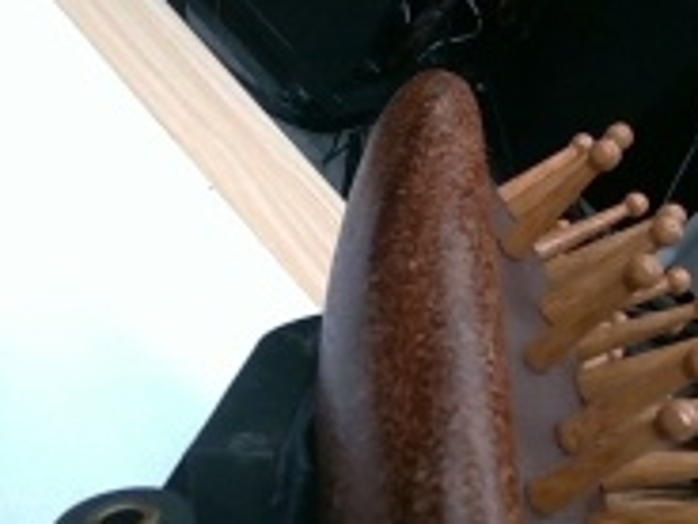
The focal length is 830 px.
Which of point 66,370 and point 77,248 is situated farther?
point 77,248

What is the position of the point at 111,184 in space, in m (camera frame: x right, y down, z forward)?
(-0.096, -0.031, 0.359)

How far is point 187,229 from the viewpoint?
14.32 inches

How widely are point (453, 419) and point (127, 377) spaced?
250mm

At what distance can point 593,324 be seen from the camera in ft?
0.278

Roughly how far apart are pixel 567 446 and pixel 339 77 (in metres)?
1.541

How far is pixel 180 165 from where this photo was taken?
38.9 centimetres

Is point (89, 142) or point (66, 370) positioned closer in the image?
point (66, 370)

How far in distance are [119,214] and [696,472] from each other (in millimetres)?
302

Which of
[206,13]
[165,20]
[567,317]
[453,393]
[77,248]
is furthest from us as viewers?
[206,13]

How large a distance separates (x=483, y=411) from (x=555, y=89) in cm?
170.6

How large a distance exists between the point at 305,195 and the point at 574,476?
386 mm

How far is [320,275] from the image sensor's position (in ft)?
1.363

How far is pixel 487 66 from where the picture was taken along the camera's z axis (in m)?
1.914

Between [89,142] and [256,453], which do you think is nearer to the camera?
[256,453]

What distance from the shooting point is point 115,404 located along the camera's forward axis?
0.288 metres

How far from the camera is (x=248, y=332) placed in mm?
340

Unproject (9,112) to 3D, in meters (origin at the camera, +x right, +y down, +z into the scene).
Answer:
(-0.135, -0.059, 0.357)

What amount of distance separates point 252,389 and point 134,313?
0.242 m

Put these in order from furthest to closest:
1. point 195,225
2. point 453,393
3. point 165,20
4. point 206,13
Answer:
point 206,13, point 165,20, point 195,225, point 453,393

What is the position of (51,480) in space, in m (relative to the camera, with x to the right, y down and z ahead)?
(-0.089, 0.067, 0.259)

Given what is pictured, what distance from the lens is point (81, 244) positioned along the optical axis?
12.91 inches

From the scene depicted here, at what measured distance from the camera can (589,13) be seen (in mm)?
1643
